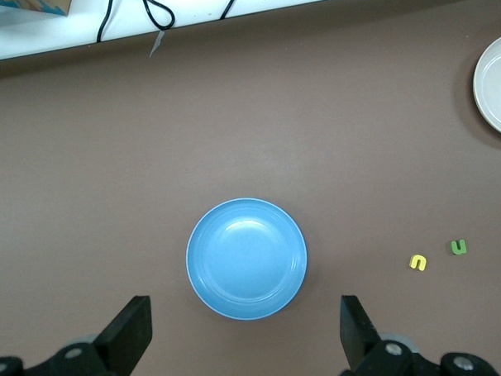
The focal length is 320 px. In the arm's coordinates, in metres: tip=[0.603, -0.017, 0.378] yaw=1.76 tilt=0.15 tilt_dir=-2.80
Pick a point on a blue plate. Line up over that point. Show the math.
Blue plate: pixel (246, 251)
Going straight down, the gripper lands at: (267, 230)
Error right in the picture ≈ -0.035 m
Error up in the picture ≈ -0.035 m
Picture right, in the arm's axes = (cos(yaw), sin(yaw)) = (cos(1.76), sin(1.76)) = (-0.188, 0.982)
Picture up, in the arm's axes = (-sin(yaw), cos(yaw)) = (-0.982, -0.188)
Move = error right * picture right + error up * picture up = -0.035 * (-0.188, 0.982) + (-0.035) * (-0.982, -0.188) = (0.041, -0.028) m
Target = tip + move = (0.603, -0.017) + (0.041, -0.028) = (0.644, -0.045) m
Length of the move = sqrt(0.041^2 + (-0.028)^2) = 0.050 m
Lined up already (within 0.02 m)? 0.050 >= 0.02, so no
